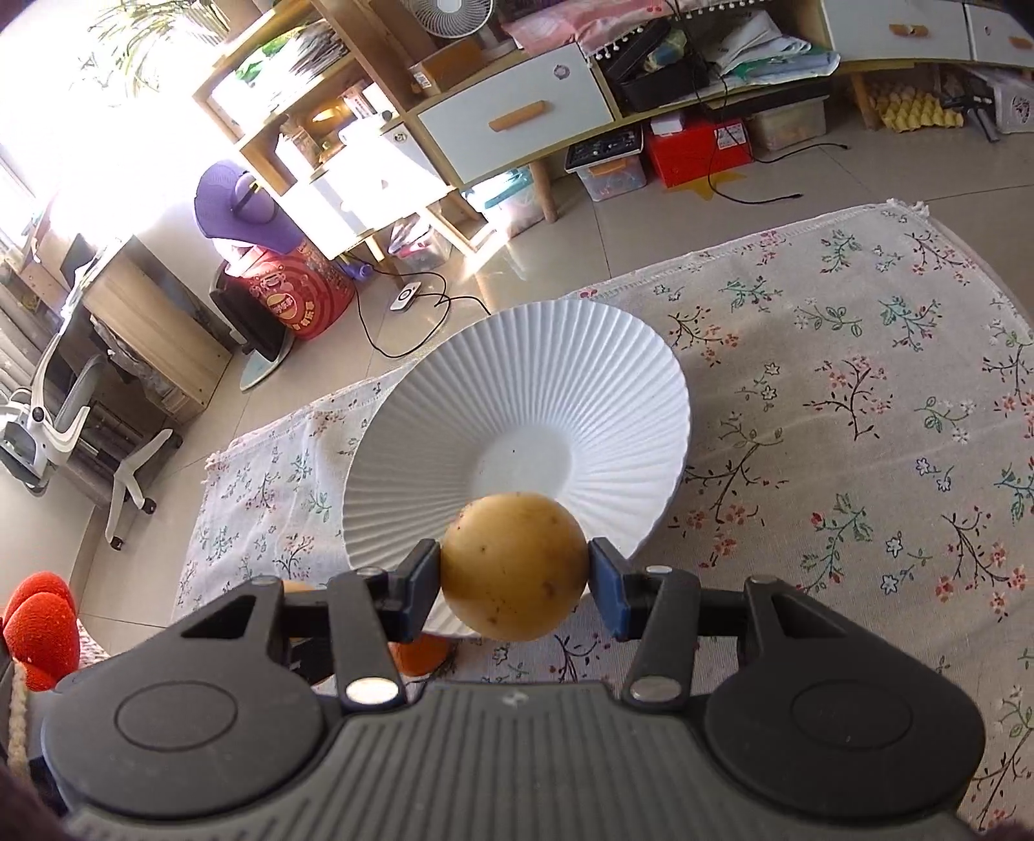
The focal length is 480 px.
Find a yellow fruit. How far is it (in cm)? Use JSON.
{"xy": [515, 553], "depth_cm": 12.5}
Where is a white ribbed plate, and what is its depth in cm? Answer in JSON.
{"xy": [565, 401], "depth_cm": 28.3}
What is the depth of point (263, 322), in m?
1.279
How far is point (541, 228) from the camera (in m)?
1.075
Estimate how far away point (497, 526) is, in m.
0.130
